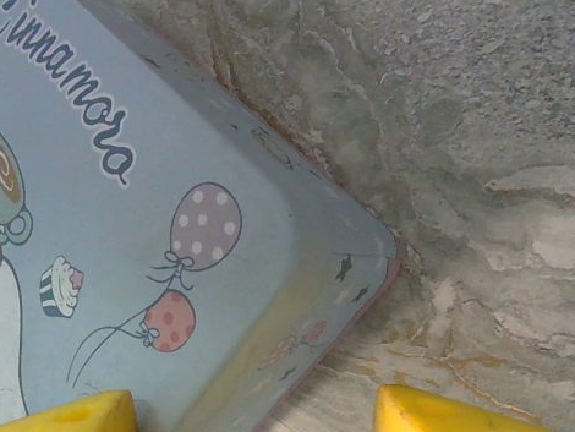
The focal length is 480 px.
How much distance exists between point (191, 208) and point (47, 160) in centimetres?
4.7

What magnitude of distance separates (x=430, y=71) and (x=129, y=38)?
87mm

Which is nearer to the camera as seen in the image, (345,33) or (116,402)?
(116,402)

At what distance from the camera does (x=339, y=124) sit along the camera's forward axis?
0.16 m

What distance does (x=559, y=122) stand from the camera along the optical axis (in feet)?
0.43

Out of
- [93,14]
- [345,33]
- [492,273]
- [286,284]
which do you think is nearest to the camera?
[286,284]

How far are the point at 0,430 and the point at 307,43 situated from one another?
0.474ft

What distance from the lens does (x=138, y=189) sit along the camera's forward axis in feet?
0.31

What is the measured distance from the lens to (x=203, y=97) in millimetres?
108

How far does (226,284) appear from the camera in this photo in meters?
0.08

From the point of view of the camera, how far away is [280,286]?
0.260 feet

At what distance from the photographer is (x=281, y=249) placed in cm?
8.0

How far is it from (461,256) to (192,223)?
0.276 feet

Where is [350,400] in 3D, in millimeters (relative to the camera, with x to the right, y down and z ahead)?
(19, 58, 149)

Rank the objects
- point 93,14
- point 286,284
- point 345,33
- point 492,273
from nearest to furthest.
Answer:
1. point 286,284
2. point 93,14
3. point 492,273
4. point 345,33

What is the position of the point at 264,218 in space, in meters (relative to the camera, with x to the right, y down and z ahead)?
(-0.004, 0.000, 0.082)

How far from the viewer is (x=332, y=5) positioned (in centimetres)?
16.4

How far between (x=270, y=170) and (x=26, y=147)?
0.07 meters

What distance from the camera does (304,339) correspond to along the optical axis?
0.360 ft

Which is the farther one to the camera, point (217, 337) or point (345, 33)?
point (345, 33)

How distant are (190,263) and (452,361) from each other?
87 mm

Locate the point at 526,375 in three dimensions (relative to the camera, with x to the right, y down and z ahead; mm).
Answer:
(62, 42, 128)

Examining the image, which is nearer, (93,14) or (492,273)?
(93,14)
